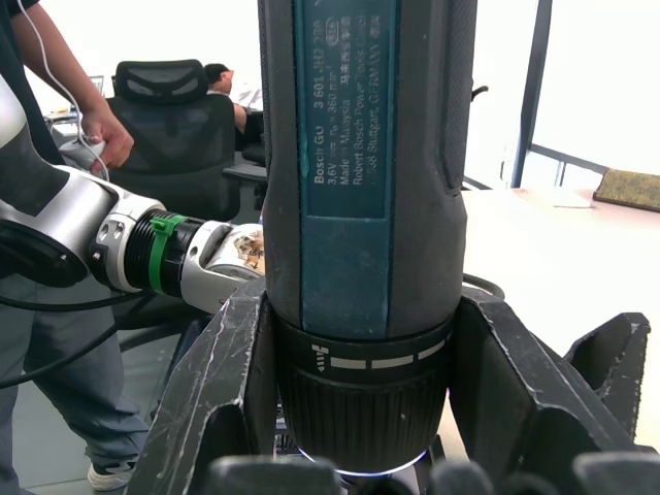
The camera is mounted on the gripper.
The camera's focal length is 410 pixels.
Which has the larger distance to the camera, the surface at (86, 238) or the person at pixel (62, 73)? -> person at pixel (62, 73)
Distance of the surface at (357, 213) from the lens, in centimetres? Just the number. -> 6
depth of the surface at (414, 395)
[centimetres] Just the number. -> 8
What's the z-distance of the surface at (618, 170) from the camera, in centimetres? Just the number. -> 61
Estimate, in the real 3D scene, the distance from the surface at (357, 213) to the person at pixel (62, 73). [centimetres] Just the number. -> 82
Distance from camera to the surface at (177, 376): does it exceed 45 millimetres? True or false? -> True.
